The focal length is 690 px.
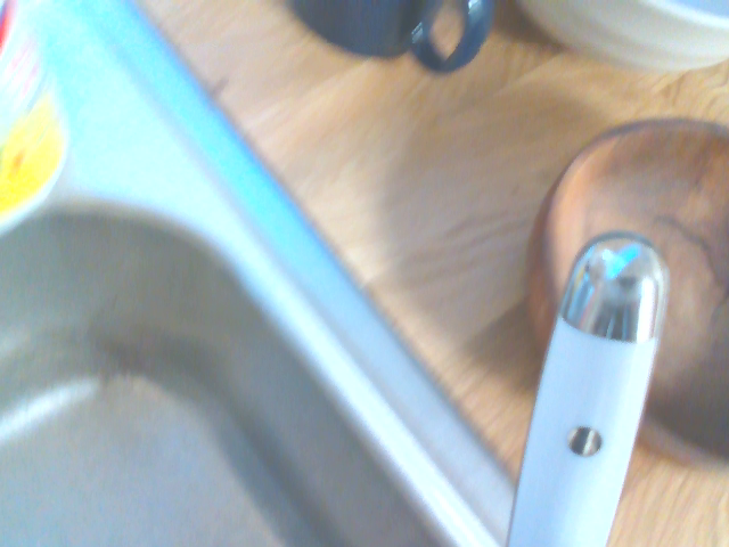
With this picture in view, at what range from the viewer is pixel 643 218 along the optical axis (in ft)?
1.138

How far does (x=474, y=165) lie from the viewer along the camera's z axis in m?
0.351

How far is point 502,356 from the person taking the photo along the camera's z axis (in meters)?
0.319

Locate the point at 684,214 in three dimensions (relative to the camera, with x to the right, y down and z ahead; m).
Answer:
(0.161, -0.027, 0.354)

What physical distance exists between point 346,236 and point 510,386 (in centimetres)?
10.2

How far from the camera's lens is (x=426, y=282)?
0.320m

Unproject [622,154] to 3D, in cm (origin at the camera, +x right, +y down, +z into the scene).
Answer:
(12.1, -5.3, 33.0)

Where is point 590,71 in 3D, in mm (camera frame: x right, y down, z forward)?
(128, -112, 398)

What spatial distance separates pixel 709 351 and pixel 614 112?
13.9 cm

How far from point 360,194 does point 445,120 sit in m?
0.065

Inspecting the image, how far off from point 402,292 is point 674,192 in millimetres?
151

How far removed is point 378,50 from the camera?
14.34 inches

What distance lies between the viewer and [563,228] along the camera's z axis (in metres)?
0.315

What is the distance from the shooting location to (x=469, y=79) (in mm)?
374

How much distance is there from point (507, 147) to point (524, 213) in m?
0.037

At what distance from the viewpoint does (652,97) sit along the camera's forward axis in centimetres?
40.0

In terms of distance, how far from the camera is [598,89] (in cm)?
39.3

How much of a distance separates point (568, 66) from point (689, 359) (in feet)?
0.571
